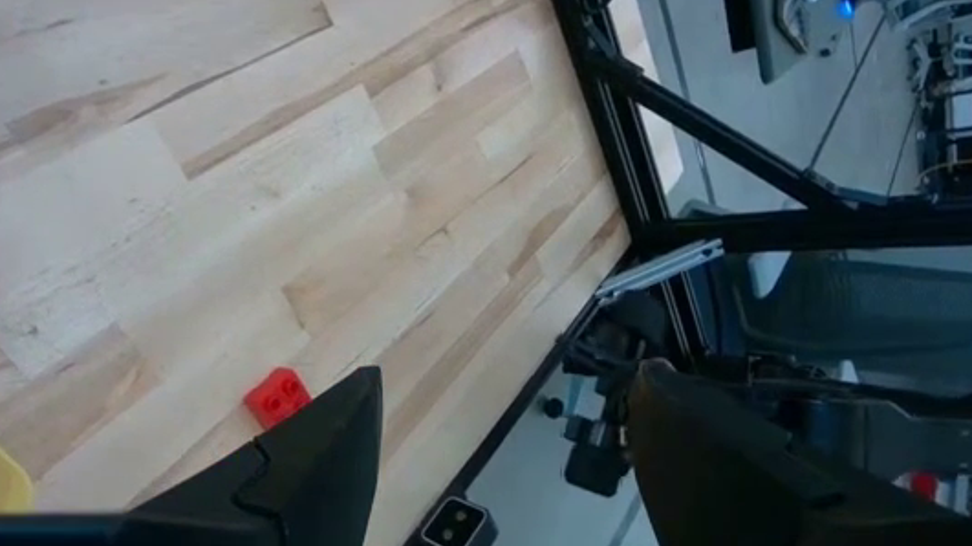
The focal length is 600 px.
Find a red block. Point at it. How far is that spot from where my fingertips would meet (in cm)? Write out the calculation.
Where the fingertips would meet: at (504, 387), depth ~ 11.0 cm
Red block: at (275, 398), depth ~ 37.5 cm
Ahead = object depth - fingertip depth = 37.5 - 11.0 = 26.5 cm
Right of the fingertips ~ -12.0 cm
Down from the fingertips ~ 5.3 cm
Total distance = sqrt(ahead**2 + right**2 + down**2) = sqrt(26.5**2 + (-12.0)**2 + 5.3**2) = 29.6 cm
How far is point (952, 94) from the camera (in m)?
4.37
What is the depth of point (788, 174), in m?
0.58
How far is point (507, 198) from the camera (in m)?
0.56
